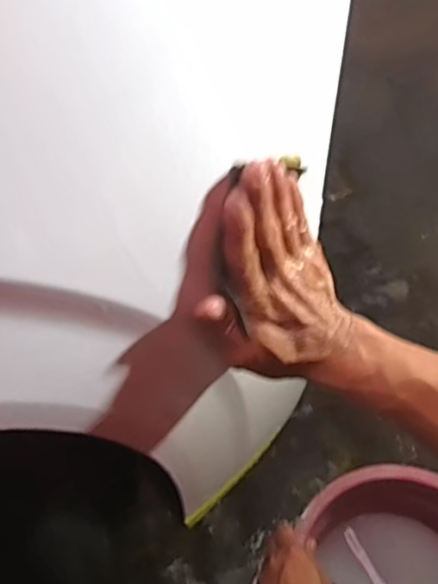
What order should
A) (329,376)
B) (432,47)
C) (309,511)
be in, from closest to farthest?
(329,376) < (309,511) < (432,47)

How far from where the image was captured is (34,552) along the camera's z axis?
777mm

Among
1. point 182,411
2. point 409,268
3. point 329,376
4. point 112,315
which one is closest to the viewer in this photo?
point 112,315

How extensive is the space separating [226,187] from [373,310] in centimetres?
89.6

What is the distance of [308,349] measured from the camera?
15.37 inches

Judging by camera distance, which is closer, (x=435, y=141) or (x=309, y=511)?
(x=309, y=511)

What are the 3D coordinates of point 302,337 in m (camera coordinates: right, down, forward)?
(0.057, 0.031, 0.388)

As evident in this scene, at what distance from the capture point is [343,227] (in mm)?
1305

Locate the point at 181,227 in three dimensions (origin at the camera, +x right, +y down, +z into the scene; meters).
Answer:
(-0.021, -0.036, 0.312)

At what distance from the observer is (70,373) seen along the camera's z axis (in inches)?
12.75

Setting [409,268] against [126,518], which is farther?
[409,268]

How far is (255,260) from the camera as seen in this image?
351mm

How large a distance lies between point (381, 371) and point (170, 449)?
191mm

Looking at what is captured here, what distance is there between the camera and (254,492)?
0.91 m

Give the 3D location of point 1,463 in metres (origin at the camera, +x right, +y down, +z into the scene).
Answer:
(-0.283, 0.223, 0.745)

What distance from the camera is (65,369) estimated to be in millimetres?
319

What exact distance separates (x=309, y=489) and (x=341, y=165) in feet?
2.62

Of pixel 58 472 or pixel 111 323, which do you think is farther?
pixel 58 472

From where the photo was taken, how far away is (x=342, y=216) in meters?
1.30

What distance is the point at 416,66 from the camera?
1728 millimetres

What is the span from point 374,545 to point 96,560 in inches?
15.40

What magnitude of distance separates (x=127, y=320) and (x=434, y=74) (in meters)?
1.65

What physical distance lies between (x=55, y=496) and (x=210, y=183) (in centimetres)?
65.5
